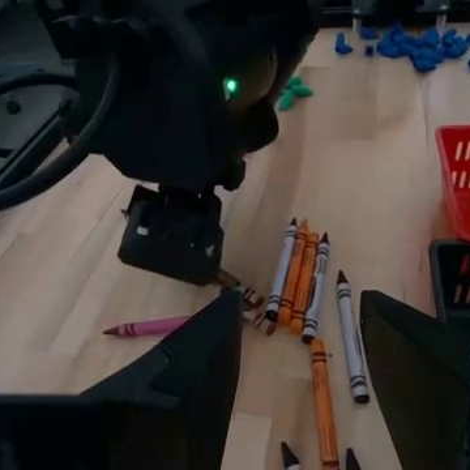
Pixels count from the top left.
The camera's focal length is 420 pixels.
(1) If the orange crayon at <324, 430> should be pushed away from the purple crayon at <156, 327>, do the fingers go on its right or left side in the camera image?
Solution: Left
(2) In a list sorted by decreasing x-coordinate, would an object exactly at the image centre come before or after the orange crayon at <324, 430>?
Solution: After
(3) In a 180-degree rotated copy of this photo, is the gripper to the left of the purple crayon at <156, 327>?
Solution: Yes
